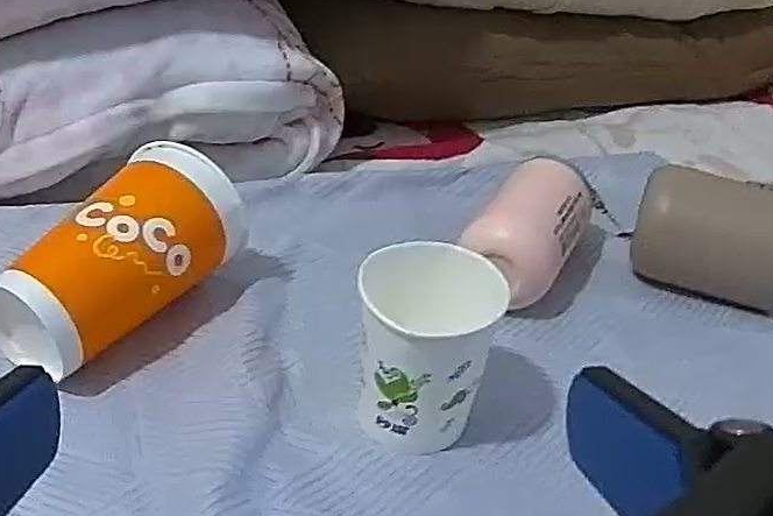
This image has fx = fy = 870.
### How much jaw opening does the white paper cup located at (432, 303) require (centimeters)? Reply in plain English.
The white paper cup located at (432, 303) has a width of 5.3 centimeters.

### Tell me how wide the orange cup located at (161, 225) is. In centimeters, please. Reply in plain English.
From the image, the width of the orange cup located at (161, 225) is estimated at 6.5 centimeters.

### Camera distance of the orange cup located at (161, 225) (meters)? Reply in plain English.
The range from the camera to the orange cup located at (161, 225) is 0.441 meters.

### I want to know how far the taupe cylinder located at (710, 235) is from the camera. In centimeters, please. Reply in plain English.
Measured from the camera, the taupe cylinder located at (710, 235) is 49.1 centimeters away.

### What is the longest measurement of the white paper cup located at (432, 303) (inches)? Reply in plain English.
A ruler laid along the white paper cup located at (432, 303) would read about 3.9 inches.

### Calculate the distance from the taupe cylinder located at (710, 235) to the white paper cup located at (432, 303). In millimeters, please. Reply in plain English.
distance from the taupe cylinder located at (710, 235) to the white paper cup located at (432, 303) is roughly 210 millimeters

